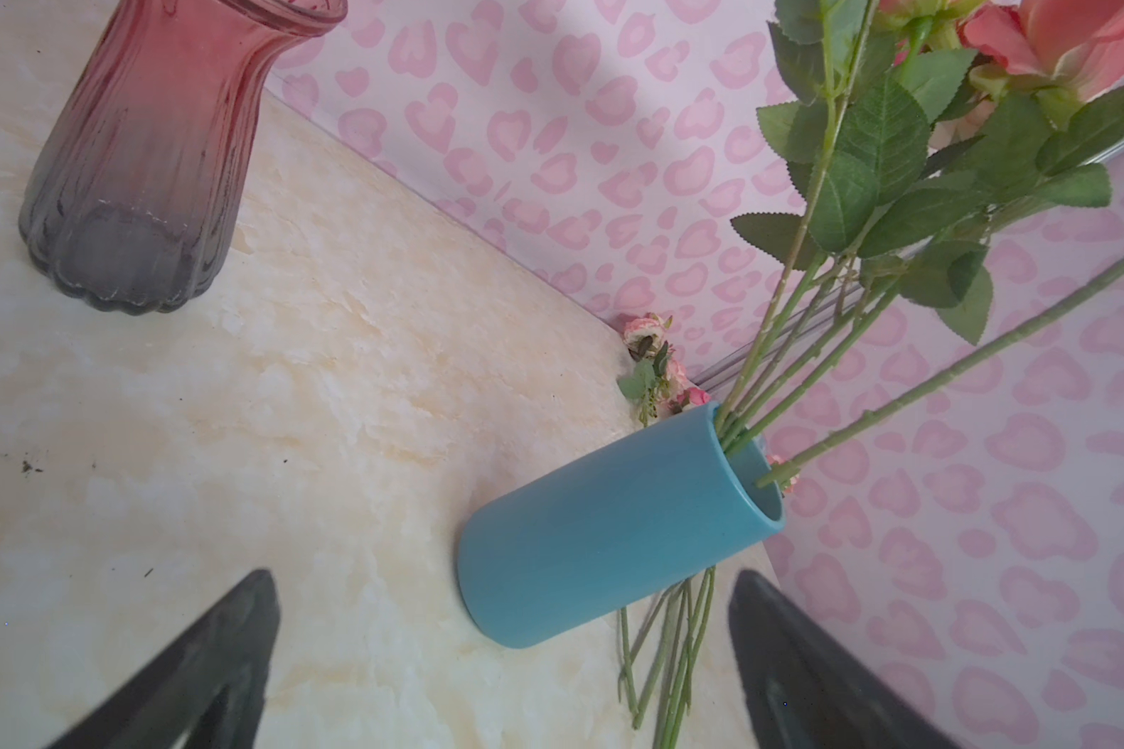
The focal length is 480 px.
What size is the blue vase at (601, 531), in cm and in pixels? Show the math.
Actual span ~ 22.1 cm
Edges: (463, 596), (763, 457)
Span in pixels = sqrt((763 - 463)**2 + (596 - 457)**2) = 331 px
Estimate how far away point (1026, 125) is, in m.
0.244
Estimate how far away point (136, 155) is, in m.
0.234
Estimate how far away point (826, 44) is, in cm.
20.8
